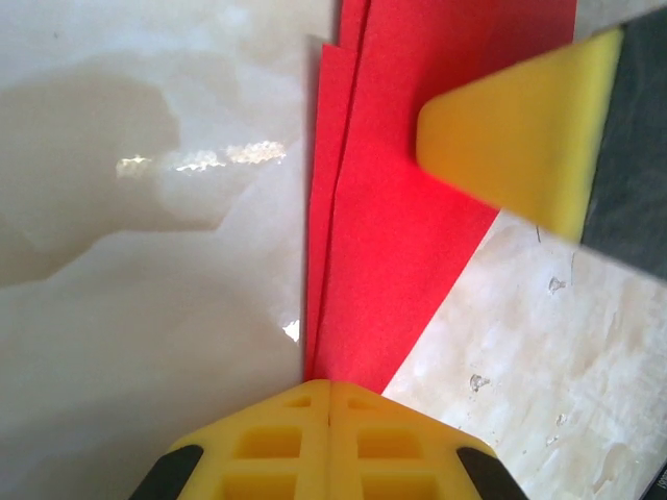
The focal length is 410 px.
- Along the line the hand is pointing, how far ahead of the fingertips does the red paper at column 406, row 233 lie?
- Around 22 millimetres to go.
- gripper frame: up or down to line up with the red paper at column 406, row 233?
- It's up.
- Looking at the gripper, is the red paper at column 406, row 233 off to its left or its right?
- The answer is right.
